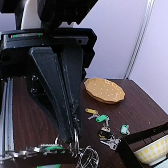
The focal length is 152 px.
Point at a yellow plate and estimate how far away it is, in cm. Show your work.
Location: (104, 89)
Edge pixels: (84, 84), (124, 97)
Span in the image = √((124 − 84)² + (97 − 84)²) = 42 px
Actual span ≈ 19.1 cm
Depth = focal length × actual span ÷ span in the image = 152 × 19.1 ÷ 42 = 69.1 cm
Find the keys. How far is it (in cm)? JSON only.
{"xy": [101, 119], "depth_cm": 52.6}
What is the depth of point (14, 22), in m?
0.594
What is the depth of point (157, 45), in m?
0.691
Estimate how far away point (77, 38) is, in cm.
14.5
